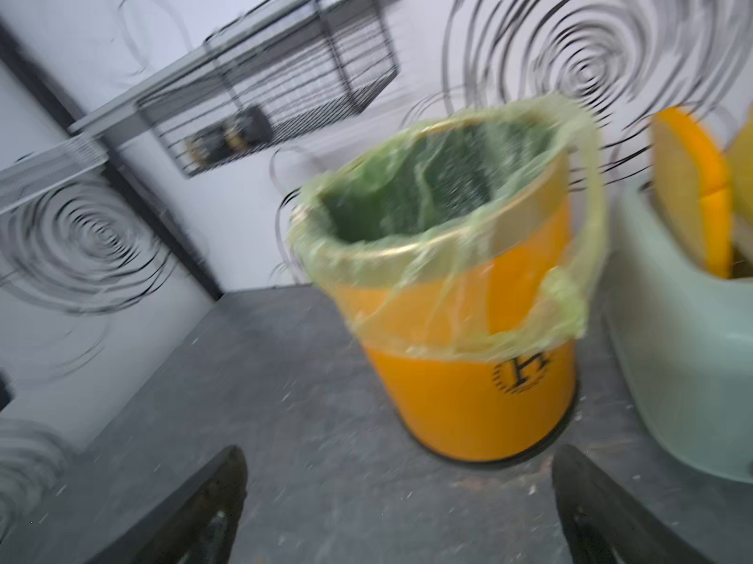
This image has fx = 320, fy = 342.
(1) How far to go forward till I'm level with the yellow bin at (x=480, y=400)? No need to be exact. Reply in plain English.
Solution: Looking down the gripper's axis, the fingertips are behind the yellow bin at (x=480, y=400) by 13 centimeters.
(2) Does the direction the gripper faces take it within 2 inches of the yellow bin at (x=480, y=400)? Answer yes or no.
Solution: No
